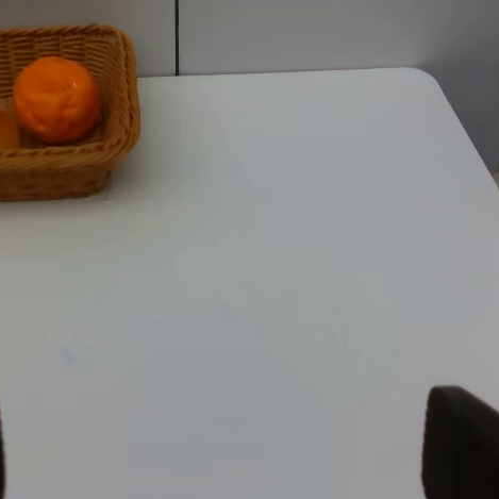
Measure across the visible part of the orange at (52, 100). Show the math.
True size ≈ 7.2 cm
Edge pixels: (14, 100), (100, 100)
Size in the image = 100 - 14 = 86 px
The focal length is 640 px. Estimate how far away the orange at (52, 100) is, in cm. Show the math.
Depth = focal length × true size / size in the image = 640 × 7.2 / 86 = 53.6 cm
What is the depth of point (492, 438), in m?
0.095
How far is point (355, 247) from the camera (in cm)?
51.2
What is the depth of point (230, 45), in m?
0.656
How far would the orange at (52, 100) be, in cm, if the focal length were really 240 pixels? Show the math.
Depth = focal length × true size / size in the image = 240 × 7.2 / 86 = 20.1 cm
